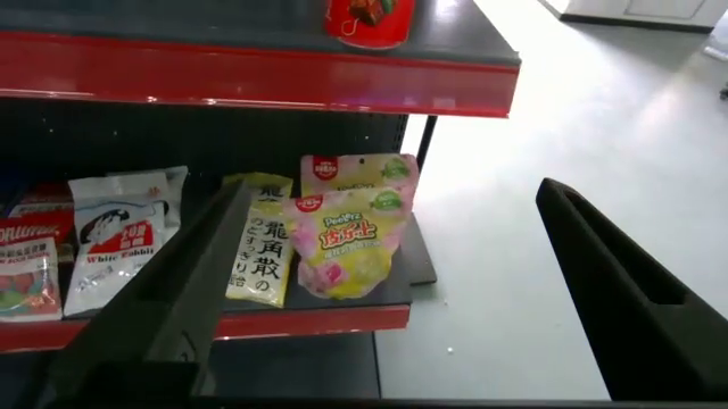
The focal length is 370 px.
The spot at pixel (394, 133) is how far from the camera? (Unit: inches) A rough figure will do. 28 inches
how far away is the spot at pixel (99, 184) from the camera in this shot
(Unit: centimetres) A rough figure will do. 61 centimetres
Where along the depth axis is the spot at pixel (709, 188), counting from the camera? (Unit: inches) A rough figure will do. 75 inches
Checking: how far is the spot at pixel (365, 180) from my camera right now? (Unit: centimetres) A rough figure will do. 53 centimetres
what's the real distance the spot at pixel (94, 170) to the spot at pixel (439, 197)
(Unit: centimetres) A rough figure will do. 117 centimetres
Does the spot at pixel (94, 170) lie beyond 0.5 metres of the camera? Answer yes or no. yes
